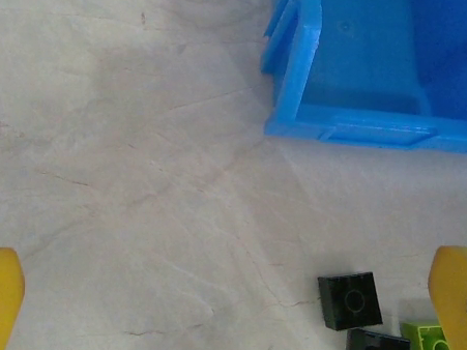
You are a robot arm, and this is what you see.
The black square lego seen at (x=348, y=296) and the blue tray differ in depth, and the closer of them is the black square lego.
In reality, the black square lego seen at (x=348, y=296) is 35 millimetres wide.
